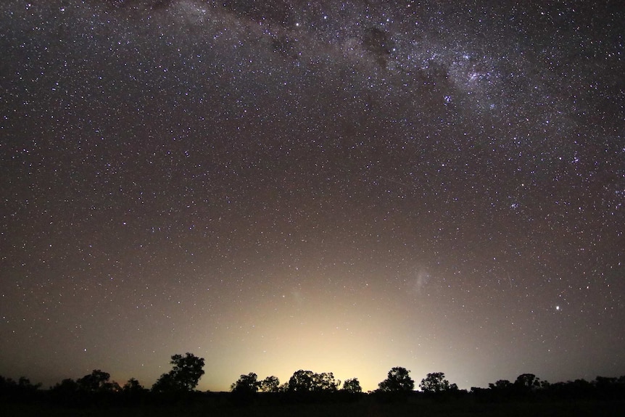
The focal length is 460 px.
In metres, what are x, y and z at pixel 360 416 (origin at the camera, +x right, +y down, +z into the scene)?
(3.98, 17.18, 38.03)

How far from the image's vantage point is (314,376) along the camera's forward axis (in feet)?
172

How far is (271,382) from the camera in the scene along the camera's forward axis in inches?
2023

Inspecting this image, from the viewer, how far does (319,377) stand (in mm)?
52406

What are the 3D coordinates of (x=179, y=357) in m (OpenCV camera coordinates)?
(-15.18, 17.05, 52.56)

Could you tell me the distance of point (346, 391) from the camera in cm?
5134

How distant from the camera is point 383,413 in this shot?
131 ft

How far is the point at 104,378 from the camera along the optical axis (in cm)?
4553

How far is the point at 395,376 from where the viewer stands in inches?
2099

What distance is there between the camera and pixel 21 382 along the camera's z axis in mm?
47688

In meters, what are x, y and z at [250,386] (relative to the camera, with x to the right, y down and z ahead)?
(-6.64, 19.11, 49.34)

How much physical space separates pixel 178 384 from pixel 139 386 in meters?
4.53

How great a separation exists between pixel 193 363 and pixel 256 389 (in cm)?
823

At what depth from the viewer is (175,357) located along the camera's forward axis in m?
52.5
